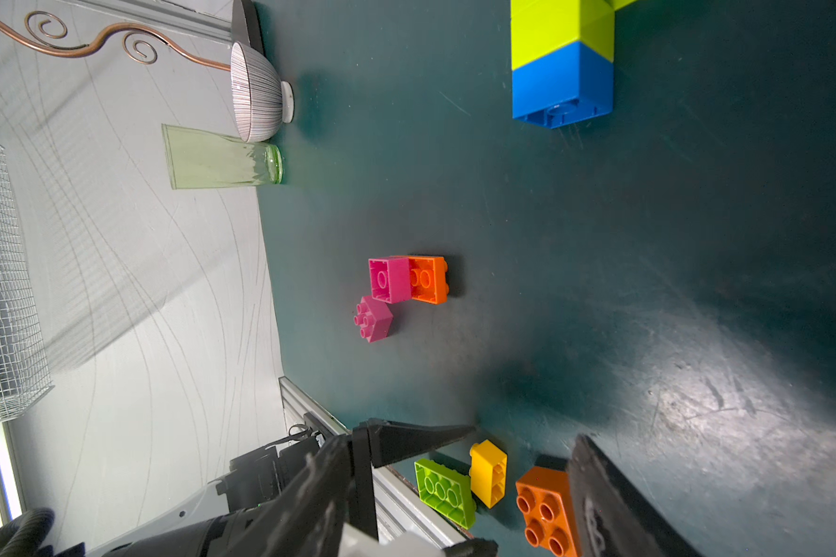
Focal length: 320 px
**If this picture were rotated 90 degrees clockwise, which of the orange brick at (543, 488) or the yellow brick at (549, 24) would be further left?
1. the orange brick 2. the yellow brick**
1. the orange brick

**With x increasing rightward, is the step dx from the image centre to the blue brick at (564, 85) positive?
1. no 2. yes**
2. yes

